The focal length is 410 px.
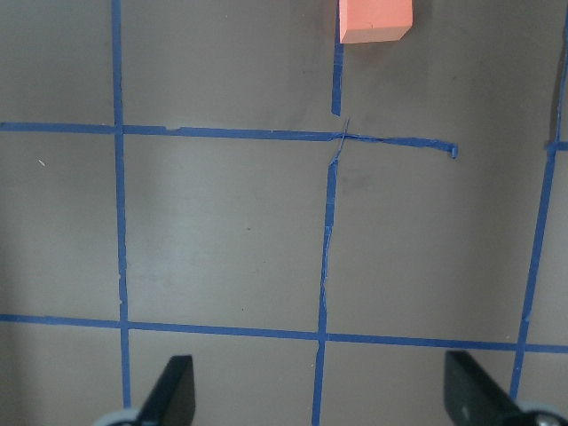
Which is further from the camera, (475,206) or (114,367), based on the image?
(114,367)

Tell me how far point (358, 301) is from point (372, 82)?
0.253m

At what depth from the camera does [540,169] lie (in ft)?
1.493

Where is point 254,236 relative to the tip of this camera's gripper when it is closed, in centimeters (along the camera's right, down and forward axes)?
(-4.9, -3.2, 32.5)

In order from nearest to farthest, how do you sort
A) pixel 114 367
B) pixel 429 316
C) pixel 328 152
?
pixel 328 152, pixel 429 316, pixel 114 367

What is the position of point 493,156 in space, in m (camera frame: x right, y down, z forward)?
(0.230, -0.064, 0.455)

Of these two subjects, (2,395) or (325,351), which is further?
(2,395)

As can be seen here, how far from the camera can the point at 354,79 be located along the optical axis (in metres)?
0.448

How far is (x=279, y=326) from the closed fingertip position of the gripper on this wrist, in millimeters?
354

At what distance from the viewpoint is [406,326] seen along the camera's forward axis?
0.497 metres

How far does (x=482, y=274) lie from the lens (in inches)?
18.93

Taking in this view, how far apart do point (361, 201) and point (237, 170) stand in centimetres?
14.6

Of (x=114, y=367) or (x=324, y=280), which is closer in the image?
(x=324, y=280)

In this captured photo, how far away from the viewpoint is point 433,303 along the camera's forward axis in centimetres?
49.0

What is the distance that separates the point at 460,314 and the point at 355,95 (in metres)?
0.286

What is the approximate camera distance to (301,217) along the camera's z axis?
0.479m

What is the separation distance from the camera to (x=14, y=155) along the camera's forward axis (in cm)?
48.1

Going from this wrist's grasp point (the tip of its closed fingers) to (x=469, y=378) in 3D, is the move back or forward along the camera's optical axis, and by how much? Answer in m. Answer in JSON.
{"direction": "back", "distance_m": 0.035}

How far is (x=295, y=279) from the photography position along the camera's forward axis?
0.493 meters

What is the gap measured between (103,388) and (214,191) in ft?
0.987

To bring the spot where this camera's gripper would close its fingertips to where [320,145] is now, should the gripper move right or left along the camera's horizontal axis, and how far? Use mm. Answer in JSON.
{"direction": "right", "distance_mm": 28}

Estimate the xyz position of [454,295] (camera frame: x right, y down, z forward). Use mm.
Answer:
(201, 96, 487)

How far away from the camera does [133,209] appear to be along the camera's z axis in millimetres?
487

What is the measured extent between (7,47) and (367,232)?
1.502 ft

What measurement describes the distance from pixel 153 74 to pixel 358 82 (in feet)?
0.743

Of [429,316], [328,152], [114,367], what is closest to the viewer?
[328,152]

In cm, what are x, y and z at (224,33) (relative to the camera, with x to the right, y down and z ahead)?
(-6.6, -19.6, 44.5)
